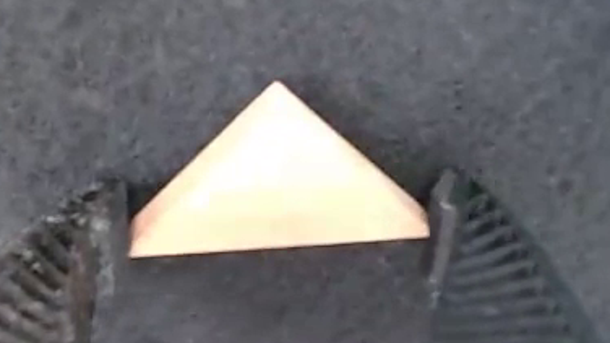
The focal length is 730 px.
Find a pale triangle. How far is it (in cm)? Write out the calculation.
Pixel: (271, 176)
Edge pixels: (268, 87), (279, 247)
Size in pixels = √((279 - 268)² + (247 - 87)²) = 160 px
True size ≈ 2.4 cm
Depth = focal length × true size / size in pixels = 730 × 2.4 / 160 = 10.9 cm
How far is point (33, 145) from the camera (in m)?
0.112
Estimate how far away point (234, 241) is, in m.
0.111
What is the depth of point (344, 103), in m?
0.111
